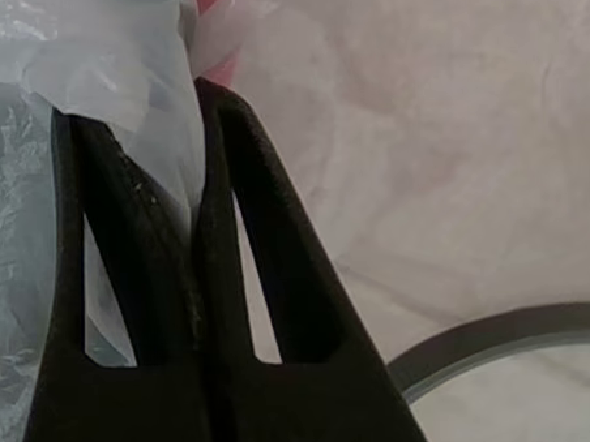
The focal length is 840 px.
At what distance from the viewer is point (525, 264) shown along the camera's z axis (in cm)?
41.1

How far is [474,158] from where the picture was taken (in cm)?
38.8

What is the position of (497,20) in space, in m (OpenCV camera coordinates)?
(0.079, -0.082, 0.359)

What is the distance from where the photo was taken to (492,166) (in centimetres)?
38.9

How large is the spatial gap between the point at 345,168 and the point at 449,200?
4.7 centimetres

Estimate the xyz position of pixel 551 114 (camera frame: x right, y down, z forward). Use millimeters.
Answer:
(103, -46, 378)

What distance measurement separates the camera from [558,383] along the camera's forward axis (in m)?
0.44

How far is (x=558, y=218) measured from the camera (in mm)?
401

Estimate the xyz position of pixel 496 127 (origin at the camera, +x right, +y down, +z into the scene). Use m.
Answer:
(0.082, -0.041, 0.381)

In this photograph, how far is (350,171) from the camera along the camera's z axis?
0.39 m

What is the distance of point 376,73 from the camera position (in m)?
0.37

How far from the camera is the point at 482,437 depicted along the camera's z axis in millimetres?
453

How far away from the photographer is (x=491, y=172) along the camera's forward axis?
390 mm

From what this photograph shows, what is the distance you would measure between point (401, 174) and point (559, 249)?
0.253 feet
